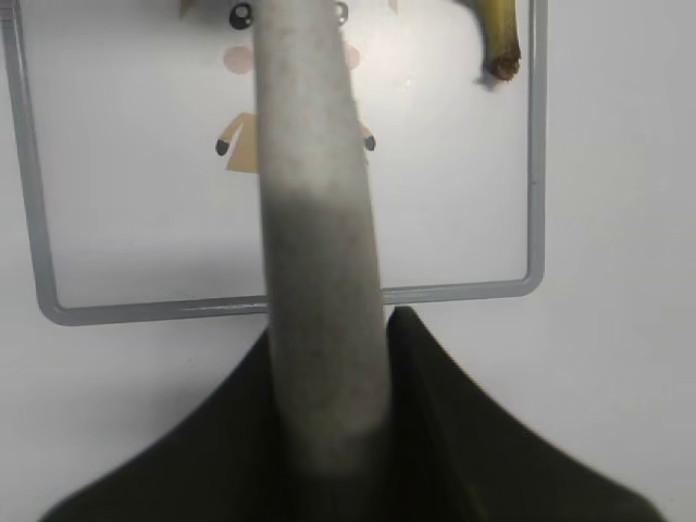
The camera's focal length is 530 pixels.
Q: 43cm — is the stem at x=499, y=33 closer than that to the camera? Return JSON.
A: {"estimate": true}
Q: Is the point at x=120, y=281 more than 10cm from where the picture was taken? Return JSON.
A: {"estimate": true}
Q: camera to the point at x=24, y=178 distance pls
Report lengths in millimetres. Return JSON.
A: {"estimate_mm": 227}
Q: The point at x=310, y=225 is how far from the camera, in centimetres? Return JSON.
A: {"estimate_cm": 8.5}
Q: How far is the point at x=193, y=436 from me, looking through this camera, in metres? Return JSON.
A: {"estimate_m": 0.073}
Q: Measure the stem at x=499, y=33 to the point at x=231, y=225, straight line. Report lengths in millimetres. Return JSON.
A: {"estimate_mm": 140}
